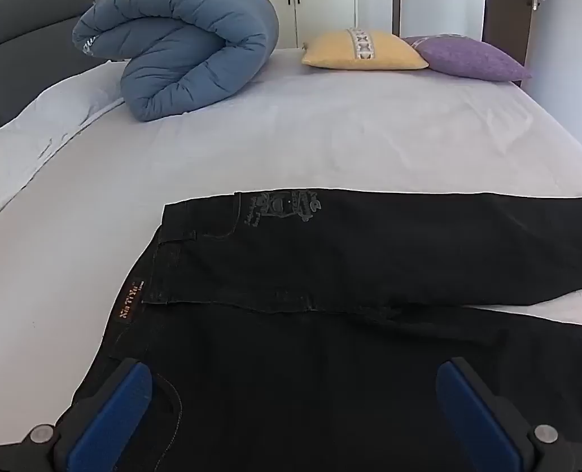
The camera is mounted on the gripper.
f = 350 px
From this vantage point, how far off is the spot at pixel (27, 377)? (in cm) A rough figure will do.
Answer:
31 centimeters
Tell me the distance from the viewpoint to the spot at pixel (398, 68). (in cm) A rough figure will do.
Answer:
106 centimeters
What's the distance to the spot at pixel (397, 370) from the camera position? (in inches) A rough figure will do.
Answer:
12 inches
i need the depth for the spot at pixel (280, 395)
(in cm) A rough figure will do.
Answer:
29 centimeters
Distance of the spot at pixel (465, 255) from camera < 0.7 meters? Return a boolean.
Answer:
true
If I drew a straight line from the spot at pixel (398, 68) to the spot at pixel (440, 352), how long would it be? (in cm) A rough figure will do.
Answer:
105 centimeters
